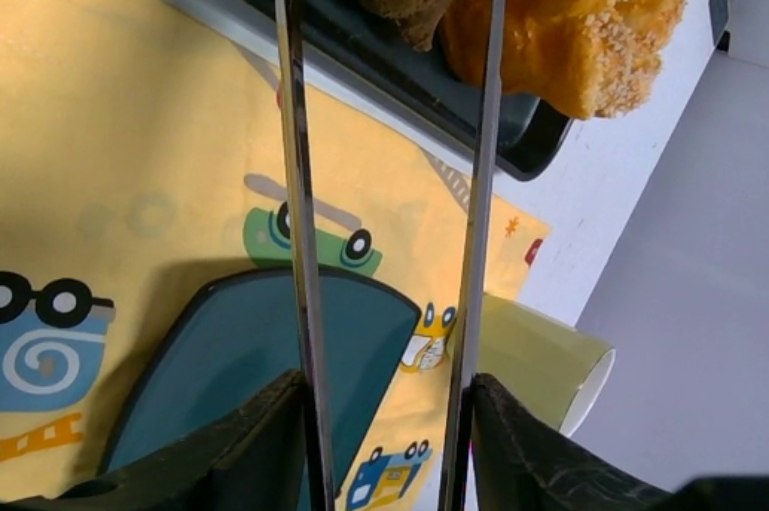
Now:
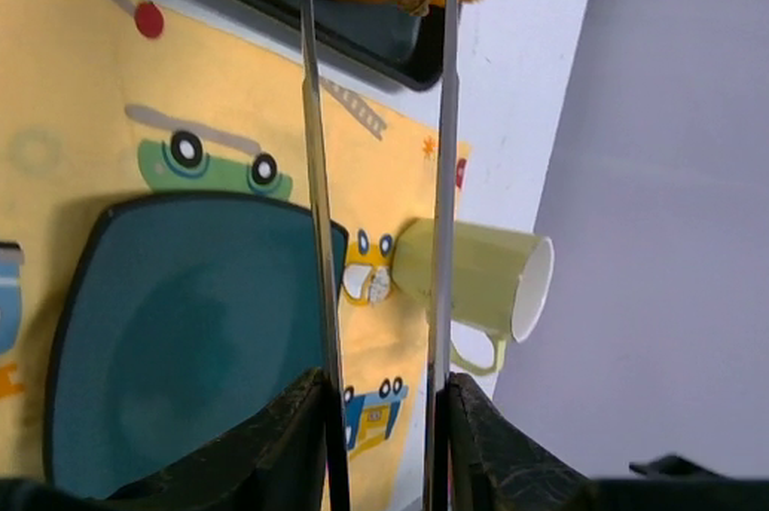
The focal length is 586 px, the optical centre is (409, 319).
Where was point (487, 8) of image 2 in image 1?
hidden
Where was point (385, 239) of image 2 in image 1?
[449, 311]
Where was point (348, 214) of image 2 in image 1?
[423, 288]
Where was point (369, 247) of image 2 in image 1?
[433, 319]
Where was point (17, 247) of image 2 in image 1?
[111, 305]
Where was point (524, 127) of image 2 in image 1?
[602, 211]
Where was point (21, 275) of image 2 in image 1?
[108, 332]
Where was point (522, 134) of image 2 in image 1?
[599, 218]
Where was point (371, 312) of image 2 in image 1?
[418, 379]
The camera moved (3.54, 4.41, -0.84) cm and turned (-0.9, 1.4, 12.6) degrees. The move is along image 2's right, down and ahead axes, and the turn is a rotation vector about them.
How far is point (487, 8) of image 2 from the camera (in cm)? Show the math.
Same point in image 1: hidden, so can't triangulate
Depth by eye ≈ 49.2 cm
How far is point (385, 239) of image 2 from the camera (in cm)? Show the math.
Same point in image 1: (449, 311)
Lens distortion: small
Without the rotation = (449, 311) rotated by (0.9, -1.4, -12.6) degrees = (431, 295)
Parallax in y = 295 - 239 = 56 px
Pixels from centre = 295 - 319 = -24 px
Depth = (focal length × move down - pixels from centre × move ahead) / parallax = (586 × 4.41 - (-24) × (-0.84)) / 56 = (2584.26 - 20.16) / 56 = 2564.1 / 56 = 45.8 cm
